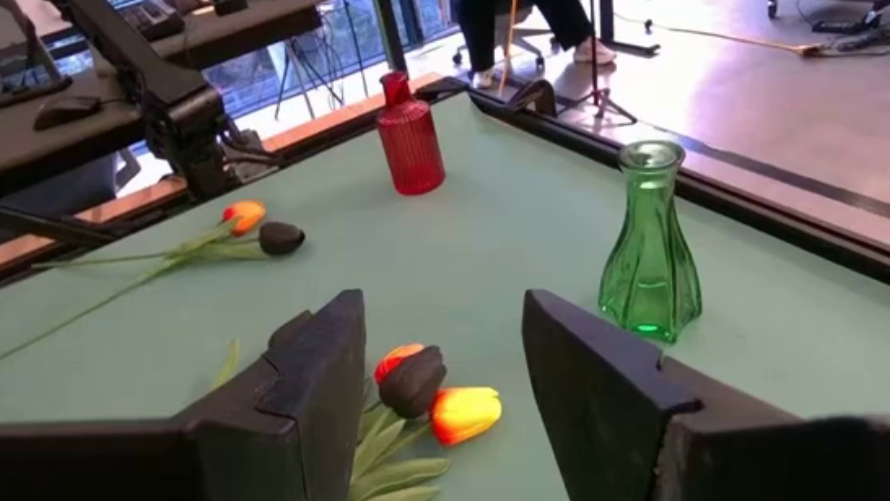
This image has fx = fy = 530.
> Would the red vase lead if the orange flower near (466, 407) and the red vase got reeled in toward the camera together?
No.
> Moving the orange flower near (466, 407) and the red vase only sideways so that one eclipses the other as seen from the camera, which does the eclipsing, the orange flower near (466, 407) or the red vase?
The orange flower.
